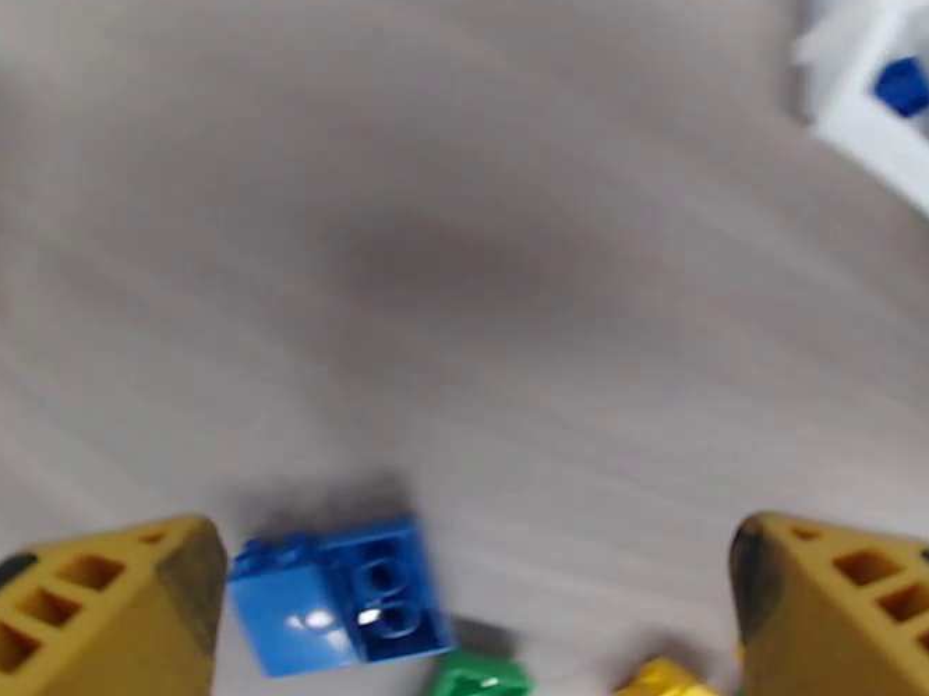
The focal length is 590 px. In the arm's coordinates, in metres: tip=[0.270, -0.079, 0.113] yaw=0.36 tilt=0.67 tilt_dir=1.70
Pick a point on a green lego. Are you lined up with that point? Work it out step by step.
Green lego: at (472, 685)
Spot straight below the gripper: (417, 468)
Offset right in the picture ≈ 0.017 m
Offset up in the picture ≈ -0.081 m
Picture right, in the arm's axes = (cos(yaw), sin(yaw)) = (cos(0.36), sin(0.36)) = (0.936, 0.352)
Picture up, in the arm's axes = (-sin(yaw), cos(yaw)) = (-0.352, 0.936)
Move = offset right × picture right + offset up × picture up = 0.017 × (0.936, 0.352) + (-0.081) × (-0.352, 0.936) = (0.044, -0.070) m
Goal = tip + move = (0.270, -0.079) + (0.044, -0.070) = (0.314, -0.149) m
Length of the move = √(0.044² + (-0.070)²) = 0.083 m
Lined up (within 0.02 m)? 0.083 ≥ 0.02, so no
